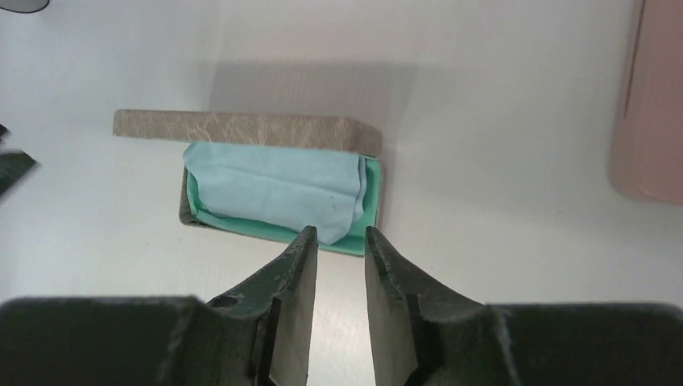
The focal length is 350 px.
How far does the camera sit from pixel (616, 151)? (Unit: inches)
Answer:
About 7.5 in
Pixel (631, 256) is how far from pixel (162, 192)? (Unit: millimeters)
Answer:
About 342 mm
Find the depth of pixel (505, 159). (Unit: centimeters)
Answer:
About 21.6 cm
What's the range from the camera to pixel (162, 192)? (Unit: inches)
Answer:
About 11.9 in
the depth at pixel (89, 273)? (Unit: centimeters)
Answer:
About 32.9 cm
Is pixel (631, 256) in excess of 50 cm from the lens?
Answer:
No
